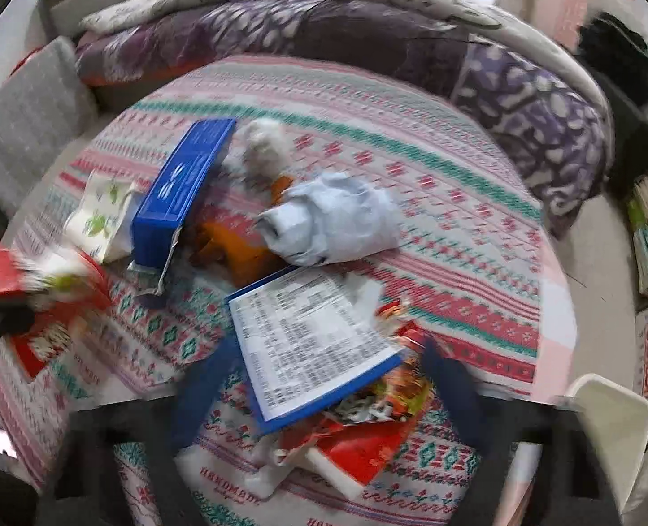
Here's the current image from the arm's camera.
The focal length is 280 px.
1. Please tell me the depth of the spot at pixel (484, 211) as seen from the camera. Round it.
~21 centimetres.
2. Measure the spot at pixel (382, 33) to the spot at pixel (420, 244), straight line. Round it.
~34 centimetres.
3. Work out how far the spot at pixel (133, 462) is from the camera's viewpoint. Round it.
~12 centimetres.
